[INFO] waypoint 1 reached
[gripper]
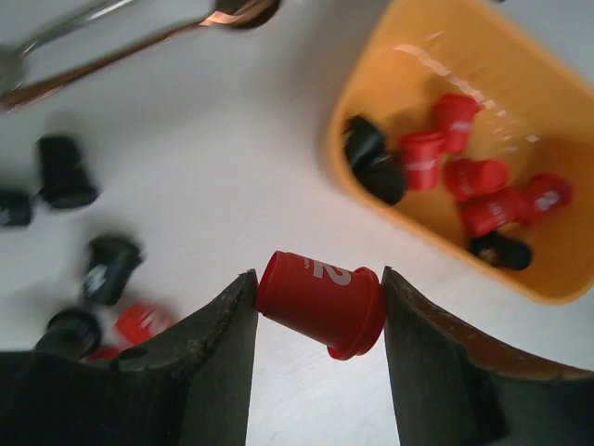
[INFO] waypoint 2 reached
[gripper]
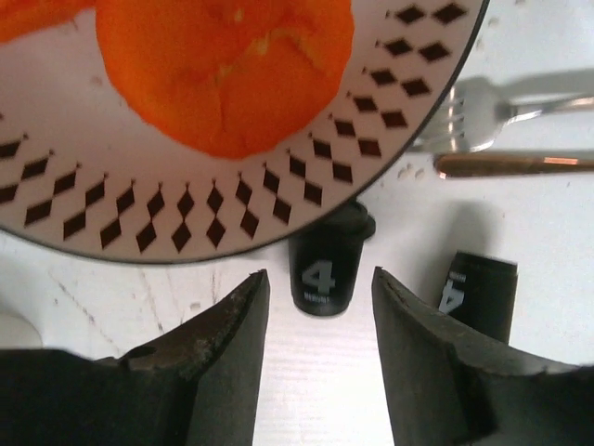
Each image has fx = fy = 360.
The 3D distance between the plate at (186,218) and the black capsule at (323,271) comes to 5.4 centimeters.
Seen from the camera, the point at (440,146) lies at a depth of 14.5 centimeters.
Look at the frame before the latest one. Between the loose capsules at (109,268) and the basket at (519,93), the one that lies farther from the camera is the basket.
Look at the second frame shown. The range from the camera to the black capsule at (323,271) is 13.9 centimeters.
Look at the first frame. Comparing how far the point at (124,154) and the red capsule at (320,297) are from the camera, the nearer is the red capsule at (320,297).
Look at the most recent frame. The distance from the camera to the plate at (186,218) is 12.4 centimeters.
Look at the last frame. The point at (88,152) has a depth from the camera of 12.8 centimeters.
